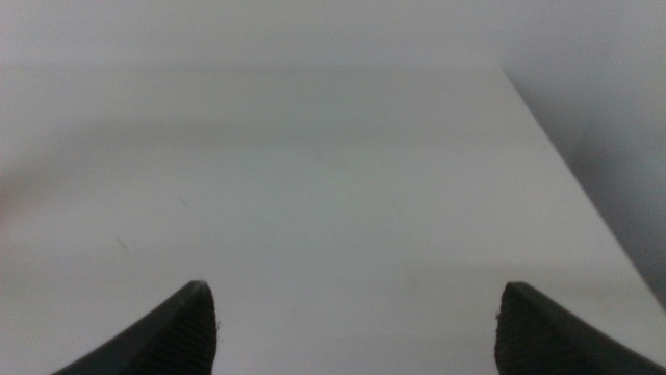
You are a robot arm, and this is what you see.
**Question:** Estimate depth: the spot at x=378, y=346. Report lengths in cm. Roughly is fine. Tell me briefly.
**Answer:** About 28 cm.

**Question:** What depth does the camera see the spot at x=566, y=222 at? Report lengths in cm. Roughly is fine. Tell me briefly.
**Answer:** Maybe 37 cm.

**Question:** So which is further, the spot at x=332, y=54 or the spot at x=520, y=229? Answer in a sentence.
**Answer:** The spot at x=332, y=54 is the more distant one.

